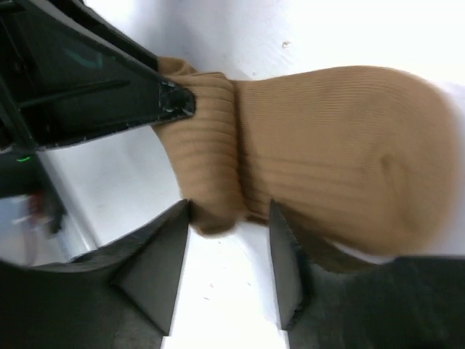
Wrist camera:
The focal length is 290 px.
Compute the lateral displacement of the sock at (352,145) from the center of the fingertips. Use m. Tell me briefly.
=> 0.054 metres right, roughly.
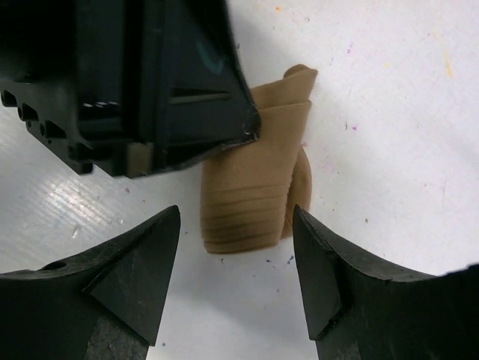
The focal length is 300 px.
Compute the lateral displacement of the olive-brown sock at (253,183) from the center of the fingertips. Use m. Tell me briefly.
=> 0.009 metres right, roughly.
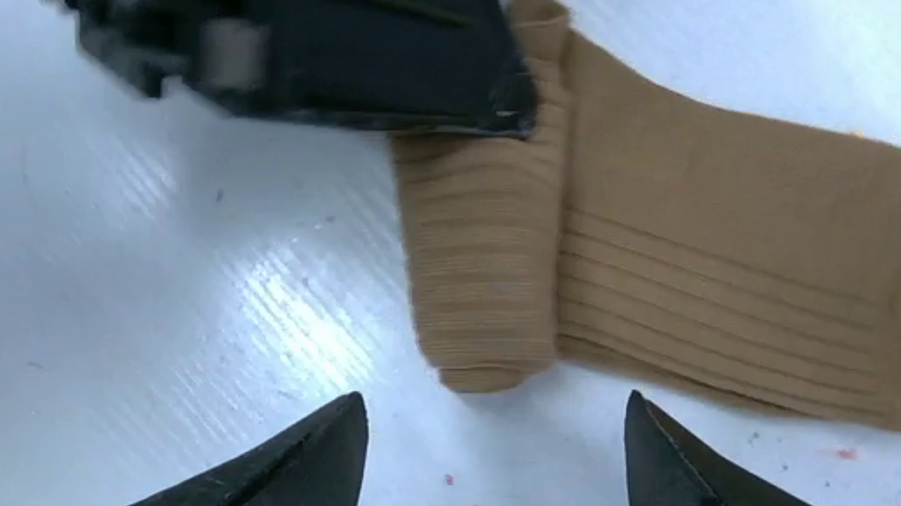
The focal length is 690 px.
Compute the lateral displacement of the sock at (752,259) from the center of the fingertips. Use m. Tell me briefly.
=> 0.070 metres right, roughly.
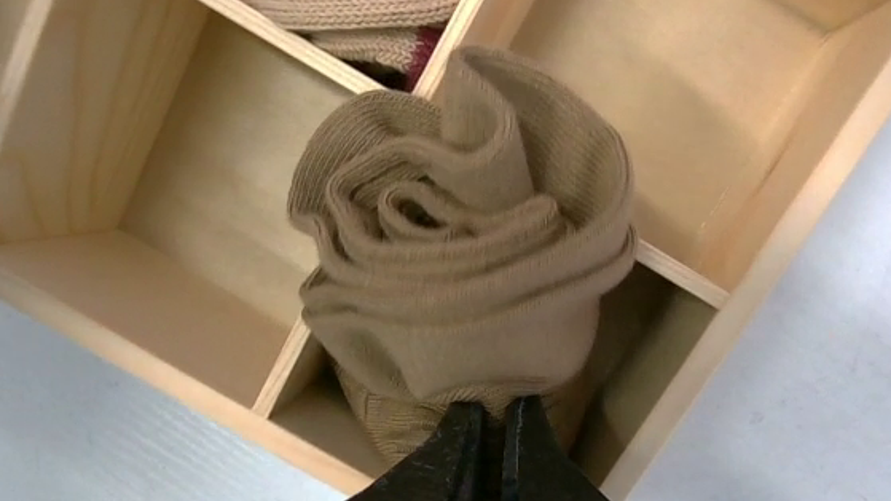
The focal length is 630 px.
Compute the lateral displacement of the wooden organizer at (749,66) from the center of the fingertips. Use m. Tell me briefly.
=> 0.064 metres right, roughly.
